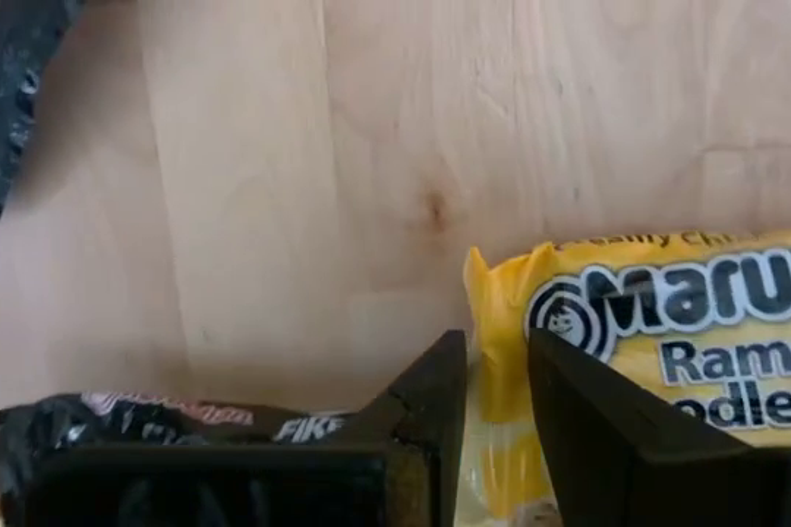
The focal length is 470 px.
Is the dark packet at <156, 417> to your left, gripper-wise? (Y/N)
Y

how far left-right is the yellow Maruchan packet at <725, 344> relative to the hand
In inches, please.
Right by 1.9 inches

